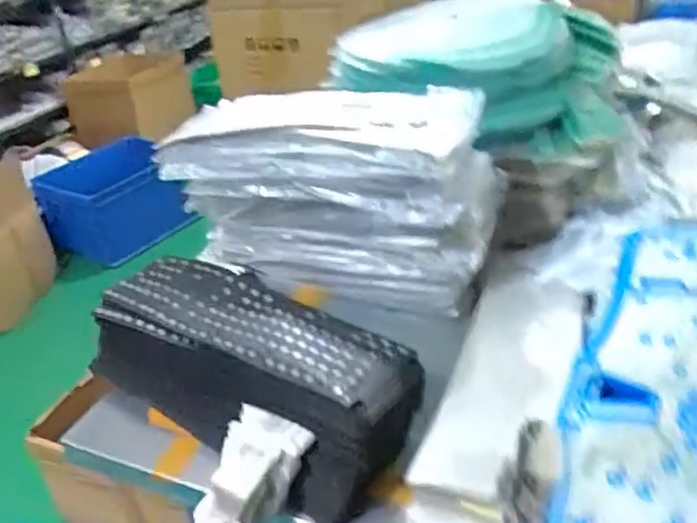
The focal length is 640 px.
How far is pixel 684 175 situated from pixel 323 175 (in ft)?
2.307

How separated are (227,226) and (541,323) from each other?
500 millimetres

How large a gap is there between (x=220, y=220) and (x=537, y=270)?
0.491 metres

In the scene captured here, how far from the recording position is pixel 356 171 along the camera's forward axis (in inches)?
33.98

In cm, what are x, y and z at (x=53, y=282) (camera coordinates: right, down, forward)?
(-121.0, 8.4, 256.4)

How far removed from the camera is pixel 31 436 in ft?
3.891

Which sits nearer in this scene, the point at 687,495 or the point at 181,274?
the point at 687,495

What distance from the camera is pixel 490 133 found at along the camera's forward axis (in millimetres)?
1078

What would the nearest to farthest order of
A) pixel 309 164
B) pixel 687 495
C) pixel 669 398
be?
pixel 687 495
pixel 669 398
pixel 309 164

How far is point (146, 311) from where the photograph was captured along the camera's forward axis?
2.682ft

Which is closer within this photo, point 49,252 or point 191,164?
point 191,164

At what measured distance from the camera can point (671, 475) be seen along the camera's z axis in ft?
1.546

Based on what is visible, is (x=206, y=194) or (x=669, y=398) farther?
(x=206, y=194)

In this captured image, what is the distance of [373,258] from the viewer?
0.961 metres

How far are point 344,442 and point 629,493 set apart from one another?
0.292 meters

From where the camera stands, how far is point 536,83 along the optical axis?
112.8 cm

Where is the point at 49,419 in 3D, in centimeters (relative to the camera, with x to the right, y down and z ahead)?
(-58.0, 30.6, 120.6)

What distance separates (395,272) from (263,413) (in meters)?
0.344

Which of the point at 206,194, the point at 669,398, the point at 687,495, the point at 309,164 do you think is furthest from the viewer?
the point at 206,194

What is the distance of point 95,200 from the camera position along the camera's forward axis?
2530mm

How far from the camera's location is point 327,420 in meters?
0.666

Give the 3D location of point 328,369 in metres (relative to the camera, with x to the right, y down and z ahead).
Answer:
(-0.023, 0.118, 0.693)

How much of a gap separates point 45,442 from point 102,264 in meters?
1.482
